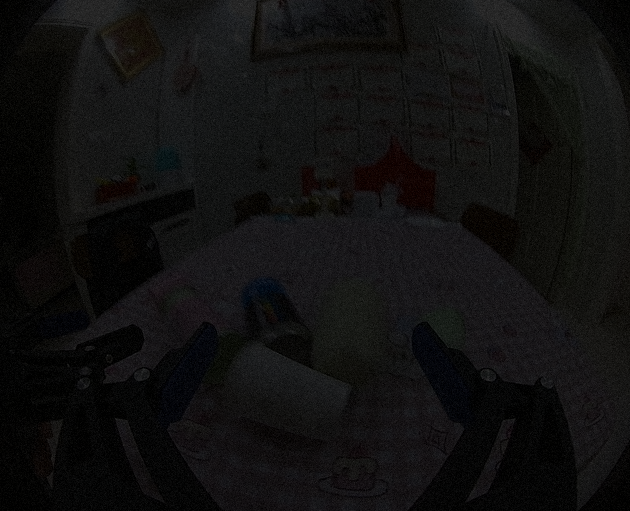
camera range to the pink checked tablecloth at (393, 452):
14.5 cm.
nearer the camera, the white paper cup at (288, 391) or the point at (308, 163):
The white paper cup at (288, 391).
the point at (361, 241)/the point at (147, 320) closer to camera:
The point at (147, 320).
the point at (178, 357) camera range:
7.8 cm.
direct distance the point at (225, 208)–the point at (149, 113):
97.8 cm.
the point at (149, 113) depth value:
122.7 cm.
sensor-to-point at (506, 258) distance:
65.2 cm.
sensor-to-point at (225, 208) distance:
153.9 cm.
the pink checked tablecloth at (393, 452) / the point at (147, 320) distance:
37.8 cm.
